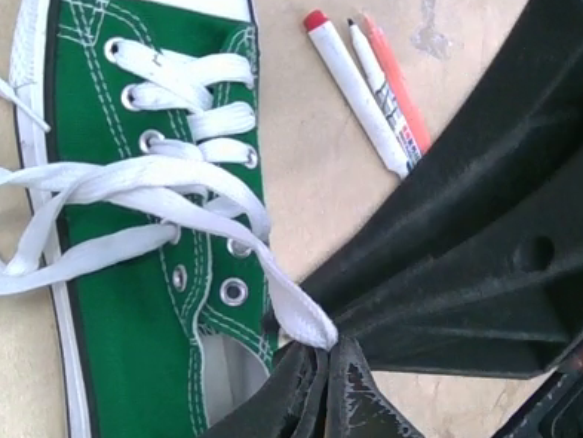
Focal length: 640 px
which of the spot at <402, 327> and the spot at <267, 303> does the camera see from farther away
The spot at <267, 303>.

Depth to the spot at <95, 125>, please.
9.1 inches.

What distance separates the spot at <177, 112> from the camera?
9.1 inches.

